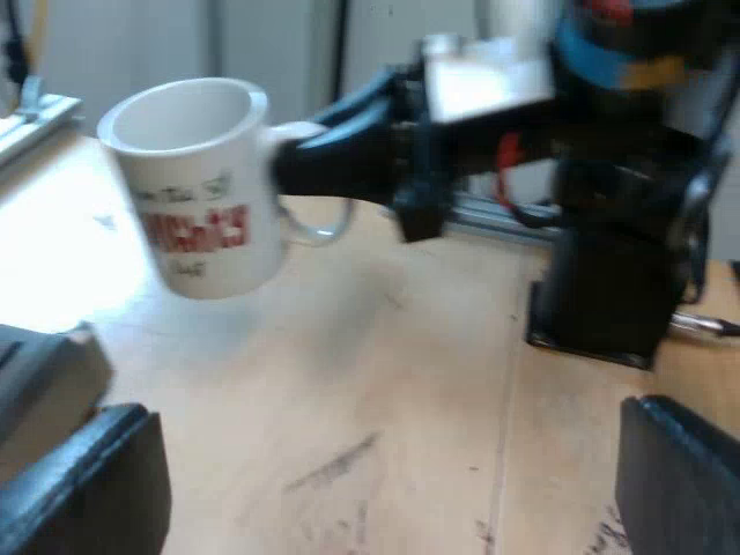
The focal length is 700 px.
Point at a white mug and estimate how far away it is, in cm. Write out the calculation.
Position in the image: (202, 191)
Opposite edges: (188, 80), (274, 274)
Size in pixels = √((274 − 188)² + (274 − 80)²) = 212 px
Real size ≈ 11.4 cm
Distance = focal length × real size / size in pixels = 700 × 11.4 / 212 = 37.6 cm
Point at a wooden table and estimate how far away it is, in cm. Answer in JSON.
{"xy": [382, 394], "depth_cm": 46.2}
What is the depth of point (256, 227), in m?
0.372
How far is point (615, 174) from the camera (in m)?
0.386
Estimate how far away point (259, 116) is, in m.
0.349
